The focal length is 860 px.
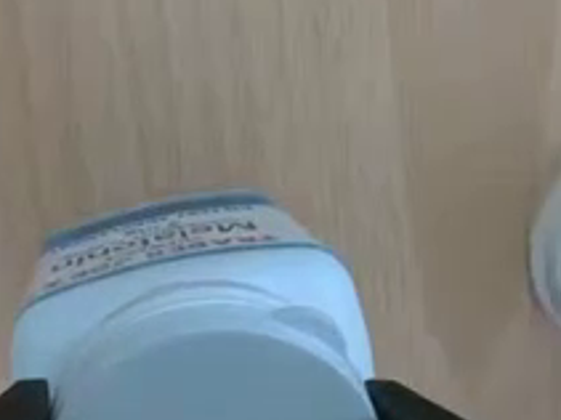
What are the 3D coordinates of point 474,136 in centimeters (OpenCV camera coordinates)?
(3.7, -1.4, 17.9)

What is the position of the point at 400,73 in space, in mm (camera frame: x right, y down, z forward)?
(22, -26, 173)

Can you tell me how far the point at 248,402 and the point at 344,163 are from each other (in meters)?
0.090

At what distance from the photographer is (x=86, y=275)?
108 mm

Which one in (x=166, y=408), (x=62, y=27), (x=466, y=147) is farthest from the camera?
(x=466, y=147)

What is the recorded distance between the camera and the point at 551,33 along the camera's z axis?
0.590 ft

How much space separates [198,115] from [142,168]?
0.014 meters

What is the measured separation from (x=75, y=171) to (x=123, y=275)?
0.197 feet

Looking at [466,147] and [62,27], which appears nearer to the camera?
[62,27]

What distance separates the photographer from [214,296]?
96 mm

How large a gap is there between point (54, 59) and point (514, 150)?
92 mm

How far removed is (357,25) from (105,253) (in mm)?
78

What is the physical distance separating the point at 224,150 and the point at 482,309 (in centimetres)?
6.4

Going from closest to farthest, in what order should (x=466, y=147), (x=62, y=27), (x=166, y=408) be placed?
(x=166, y=408)
(x=62, y=27)
(x=466, y=147)

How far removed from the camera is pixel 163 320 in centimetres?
9.0

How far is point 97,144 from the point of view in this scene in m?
0.159

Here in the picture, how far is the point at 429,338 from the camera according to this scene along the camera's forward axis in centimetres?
18.3

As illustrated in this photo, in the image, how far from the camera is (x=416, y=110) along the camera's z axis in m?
0.175

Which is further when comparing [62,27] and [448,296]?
[448,296]

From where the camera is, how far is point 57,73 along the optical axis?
6.12 inches

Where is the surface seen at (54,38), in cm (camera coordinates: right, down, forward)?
(-4.1, -3.1, 15.4)

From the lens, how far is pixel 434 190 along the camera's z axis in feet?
0.586
